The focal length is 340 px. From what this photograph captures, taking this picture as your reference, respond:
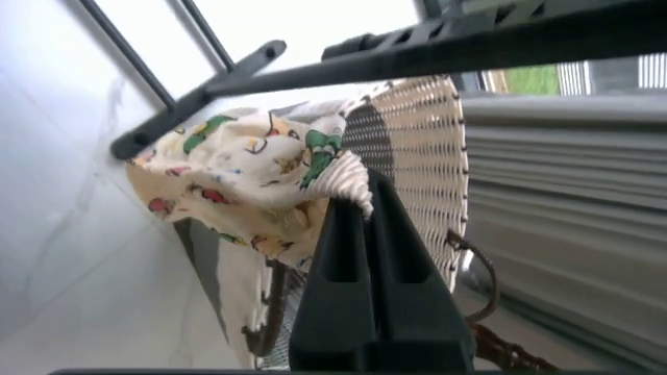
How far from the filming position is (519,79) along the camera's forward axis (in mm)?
1038

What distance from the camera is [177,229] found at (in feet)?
2.33

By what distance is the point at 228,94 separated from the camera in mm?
584

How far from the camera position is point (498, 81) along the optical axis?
42.10 inches

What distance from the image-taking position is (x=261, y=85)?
49.3 centimetres
